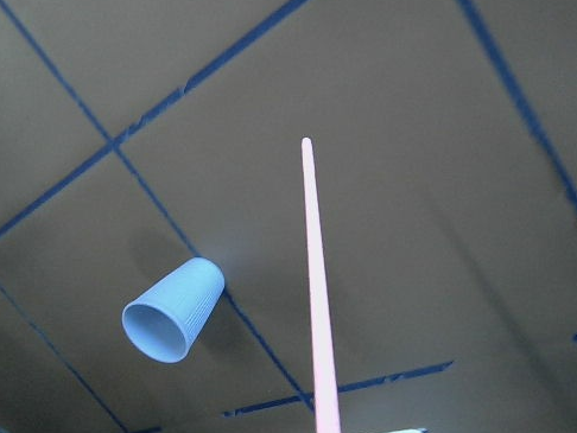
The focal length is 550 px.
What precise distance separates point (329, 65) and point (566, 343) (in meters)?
0.341

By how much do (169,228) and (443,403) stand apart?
0.373 m

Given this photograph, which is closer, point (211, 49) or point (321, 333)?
point (321, 333)

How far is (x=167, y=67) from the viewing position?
0.542m

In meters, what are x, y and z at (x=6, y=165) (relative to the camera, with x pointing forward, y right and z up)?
(0.707, -0.364, 0.066)

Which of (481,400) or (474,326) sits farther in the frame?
(481,400)

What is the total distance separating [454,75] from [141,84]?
0.308m

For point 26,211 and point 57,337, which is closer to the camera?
point 26,211

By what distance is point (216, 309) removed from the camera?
684mm

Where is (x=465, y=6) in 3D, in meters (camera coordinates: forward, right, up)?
(0.416, 0.133, 0.157)

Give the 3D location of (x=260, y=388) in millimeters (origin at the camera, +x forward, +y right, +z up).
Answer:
(727, -37, -230)

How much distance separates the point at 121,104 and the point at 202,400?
0.441 metres

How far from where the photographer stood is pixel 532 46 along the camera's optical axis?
412 millimetres

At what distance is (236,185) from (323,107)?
0.135 meters

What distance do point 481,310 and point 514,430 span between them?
16.2 centimetres

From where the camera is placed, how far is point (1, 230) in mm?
783

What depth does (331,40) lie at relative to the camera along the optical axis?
1.533 feet

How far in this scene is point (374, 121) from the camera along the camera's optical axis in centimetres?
48.7

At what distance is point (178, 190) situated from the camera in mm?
614

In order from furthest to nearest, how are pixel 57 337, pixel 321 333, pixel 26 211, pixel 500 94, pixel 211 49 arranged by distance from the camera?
pixel 57 337 → pixel 26 211 → pixel 211 49 → pixel 500 94 → pixel 321 333

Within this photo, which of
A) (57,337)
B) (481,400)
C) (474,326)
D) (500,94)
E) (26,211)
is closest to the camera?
(500,94)

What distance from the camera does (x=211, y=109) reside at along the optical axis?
0.545 meters

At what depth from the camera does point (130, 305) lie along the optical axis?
57.6 cm
